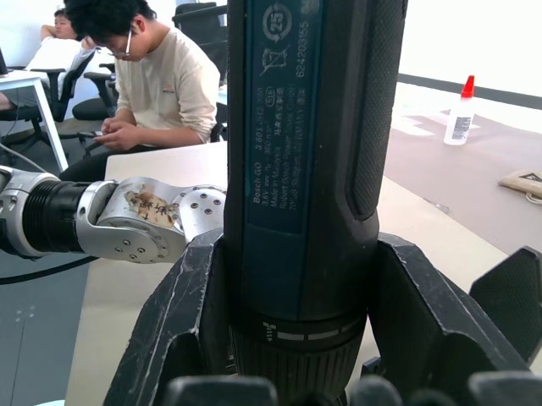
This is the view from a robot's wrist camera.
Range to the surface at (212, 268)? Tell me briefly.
Measured from the camera, the surface at (212, 268) is 7.1 centimeters away.
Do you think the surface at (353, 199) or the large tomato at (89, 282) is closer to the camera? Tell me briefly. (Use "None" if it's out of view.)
None
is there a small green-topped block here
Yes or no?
no
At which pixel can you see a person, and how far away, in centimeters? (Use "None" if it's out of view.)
(157, 85), 114.1 centimeters
